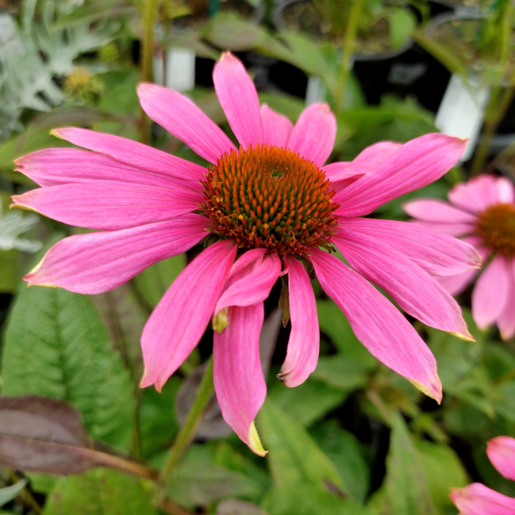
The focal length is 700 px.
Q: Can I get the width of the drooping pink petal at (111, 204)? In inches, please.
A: 0.4 inches
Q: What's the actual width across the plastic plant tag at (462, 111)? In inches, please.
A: 1.0 inches
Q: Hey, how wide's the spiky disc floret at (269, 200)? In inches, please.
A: 1.2 inches
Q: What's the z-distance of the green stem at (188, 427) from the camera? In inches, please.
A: 6.5 inches
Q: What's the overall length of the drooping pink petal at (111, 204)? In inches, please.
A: 1.5 inches
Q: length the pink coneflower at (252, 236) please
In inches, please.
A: 3.9 inches
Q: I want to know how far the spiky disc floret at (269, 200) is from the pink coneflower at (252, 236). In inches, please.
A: 0.4 inches
